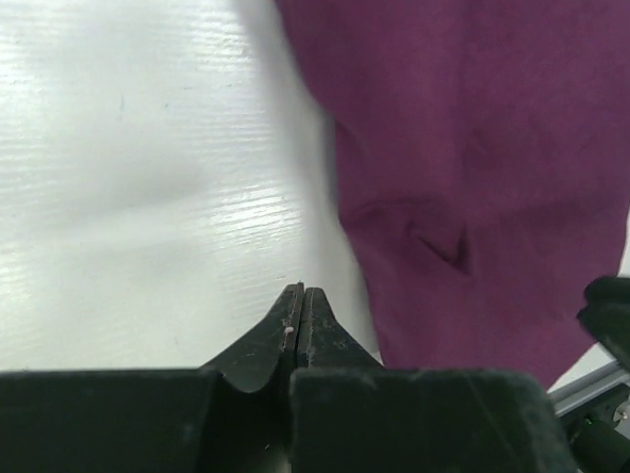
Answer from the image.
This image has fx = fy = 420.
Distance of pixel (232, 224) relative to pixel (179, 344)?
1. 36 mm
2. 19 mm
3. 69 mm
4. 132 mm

3.

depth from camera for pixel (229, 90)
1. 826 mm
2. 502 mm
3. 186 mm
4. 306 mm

3.

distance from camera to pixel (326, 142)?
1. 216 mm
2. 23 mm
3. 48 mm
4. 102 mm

1.

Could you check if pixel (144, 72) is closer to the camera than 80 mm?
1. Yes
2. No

2.

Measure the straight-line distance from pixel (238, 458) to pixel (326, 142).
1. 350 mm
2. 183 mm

2.

